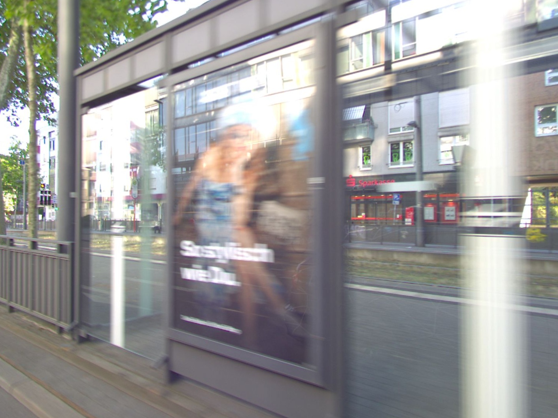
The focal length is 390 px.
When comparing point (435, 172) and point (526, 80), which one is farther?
point (435, 172)

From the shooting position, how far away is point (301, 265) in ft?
39.9

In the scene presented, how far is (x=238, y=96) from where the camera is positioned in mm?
2304

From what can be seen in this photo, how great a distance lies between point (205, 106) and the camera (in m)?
2.49

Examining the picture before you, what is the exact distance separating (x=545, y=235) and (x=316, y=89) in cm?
115

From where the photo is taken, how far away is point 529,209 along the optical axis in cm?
159

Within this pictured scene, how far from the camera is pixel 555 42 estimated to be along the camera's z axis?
1561mm

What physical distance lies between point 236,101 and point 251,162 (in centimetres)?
36

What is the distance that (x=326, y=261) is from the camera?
13281 millimetres

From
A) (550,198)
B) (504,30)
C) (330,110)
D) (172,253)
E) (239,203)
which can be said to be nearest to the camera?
(550,198)

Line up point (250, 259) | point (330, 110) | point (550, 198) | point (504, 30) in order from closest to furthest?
point (550, 198) < point (504, 30) < point (330, 110) < point (250, 259)

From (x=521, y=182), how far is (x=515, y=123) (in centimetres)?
23

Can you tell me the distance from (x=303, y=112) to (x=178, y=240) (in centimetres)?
1862

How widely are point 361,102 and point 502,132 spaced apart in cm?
65

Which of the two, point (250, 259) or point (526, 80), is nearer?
point (526, 80)

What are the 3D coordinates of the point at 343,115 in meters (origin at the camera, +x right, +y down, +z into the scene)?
(0.32, -0.46, 2.02)

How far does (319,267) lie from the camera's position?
11.8 metres

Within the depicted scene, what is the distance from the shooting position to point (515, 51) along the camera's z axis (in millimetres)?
1631

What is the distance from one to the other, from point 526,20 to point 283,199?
4.09ft

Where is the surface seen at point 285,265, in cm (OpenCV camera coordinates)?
(18, 171, 1242)

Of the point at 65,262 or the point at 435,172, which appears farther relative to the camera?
the point at 65,262

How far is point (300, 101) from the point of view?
218 centimetres

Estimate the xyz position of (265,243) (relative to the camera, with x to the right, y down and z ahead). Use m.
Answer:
(-0.63, 1.43, 17.01)
